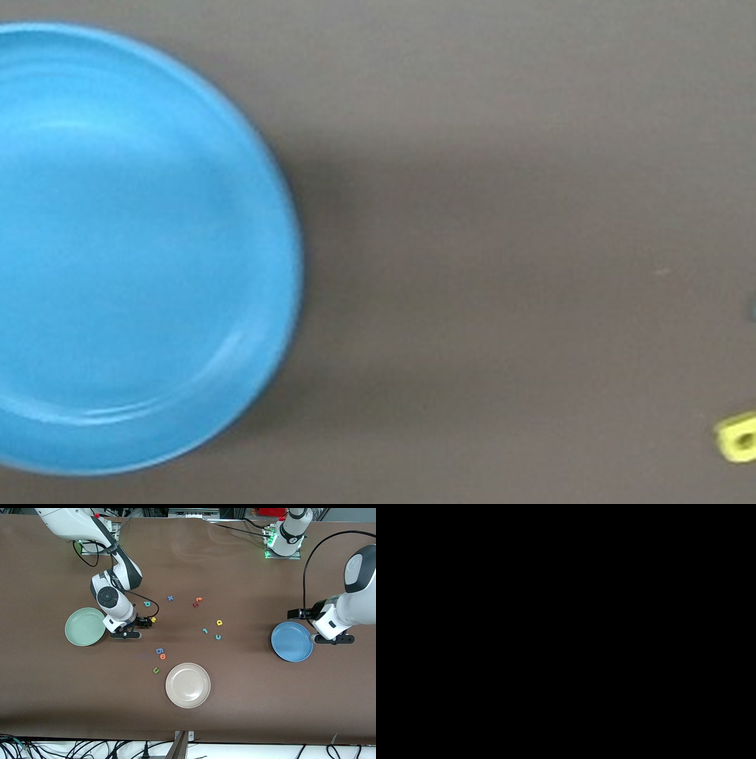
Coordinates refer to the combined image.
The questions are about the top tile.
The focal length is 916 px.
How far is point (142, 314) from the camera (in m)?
0.418
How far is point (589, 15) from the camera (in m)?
0.399
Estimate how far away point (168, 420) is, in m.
0.430
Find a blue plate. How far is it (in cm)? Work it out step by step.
Pixel: (58, 250)
Opposite edges: (56, 25), (56, 474)
Size in the image = 474 - 25 = 449 px
Real size ≈ 19.7 cm
Distance = focal length · real size / size in the image = 916 · 19.7 / 449 = 40.2 cm
